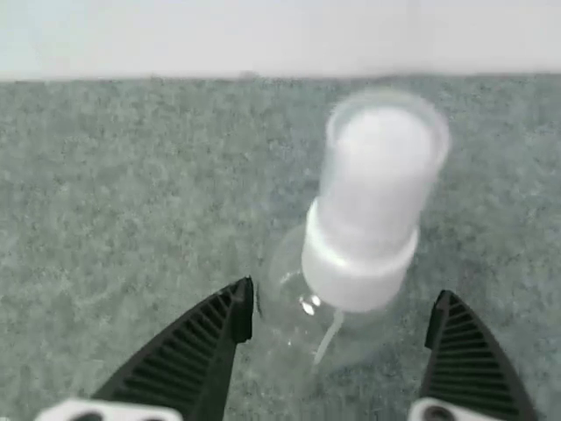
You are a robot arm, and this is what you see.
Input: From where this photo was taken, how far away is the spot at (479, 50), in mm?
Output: 276 mm
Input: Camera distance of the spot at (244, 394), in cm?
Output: 19.2 cm
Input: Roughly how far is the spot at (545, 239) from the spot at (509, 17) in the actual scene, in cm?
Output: 14.9 cm
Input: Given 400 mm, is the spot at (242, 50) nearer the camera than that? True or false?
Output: true
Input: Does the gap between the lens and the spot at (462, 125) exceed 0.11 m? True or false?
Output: true
